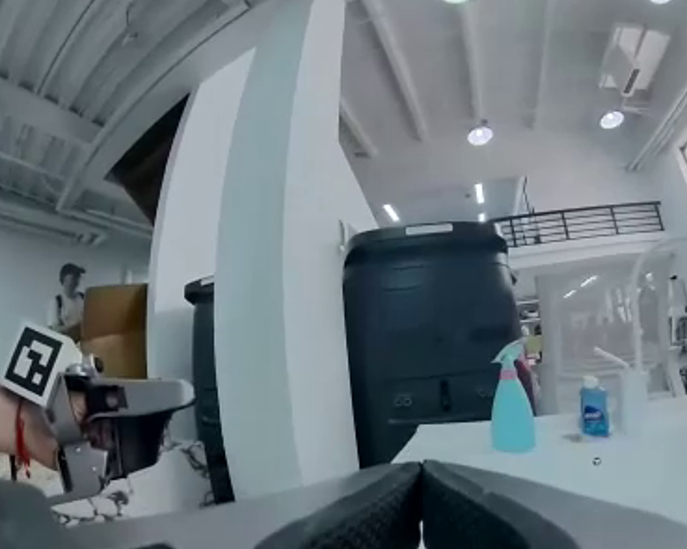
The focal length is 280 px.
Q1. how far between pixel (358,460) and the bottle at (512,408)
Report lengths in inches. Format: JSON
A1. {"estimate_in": 17.5}

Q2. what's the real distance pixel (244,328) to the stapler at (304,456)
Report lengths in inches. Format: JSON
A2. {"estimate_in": null}

